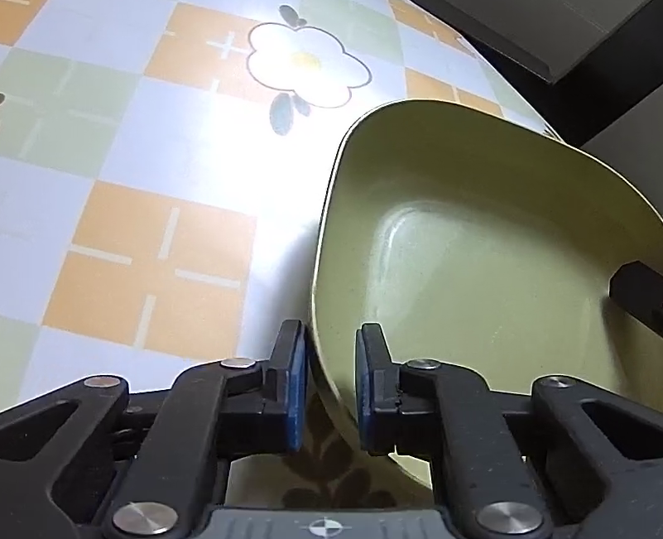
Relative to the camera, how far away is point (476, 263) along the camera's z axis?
21.2 centimetres

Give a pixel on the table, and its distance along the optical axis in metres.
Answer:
[8,126], 0.181 metres

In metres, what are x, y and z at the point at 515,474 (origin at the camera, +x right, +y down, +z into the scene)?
(0.022, 0.025, 0.070)

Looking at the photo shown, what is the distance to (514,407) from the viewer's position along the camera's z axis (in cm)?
9.7

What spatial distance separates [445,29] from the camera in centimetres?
32.5

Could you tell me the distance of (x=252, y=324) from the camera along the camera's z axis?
17.2 centimetres

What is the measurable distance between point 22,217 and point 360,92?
14.3 cm

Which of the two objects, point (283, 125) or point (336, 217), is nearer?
point (336, 217)

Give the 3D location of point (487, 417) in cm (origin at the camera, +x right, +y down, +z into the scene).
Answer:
(2.2, 2.2, 8.6)

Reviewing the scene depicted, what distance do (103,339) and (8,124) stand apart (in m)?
0.084

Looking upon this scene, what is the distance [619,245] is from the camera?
223 mm

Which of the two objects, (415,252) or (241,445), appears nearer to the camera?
(241,445)

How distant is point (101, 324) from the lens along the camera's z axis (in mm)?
157

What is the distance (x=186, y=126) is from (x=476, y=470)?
6.57 inches

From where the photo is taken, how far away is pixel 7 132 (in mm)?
179

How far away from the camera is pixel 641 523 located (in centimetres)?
5.8

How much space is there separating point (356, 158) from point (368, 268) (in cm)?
3.7

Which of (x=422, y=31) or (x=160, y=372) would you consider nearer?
(x=160, y=372)
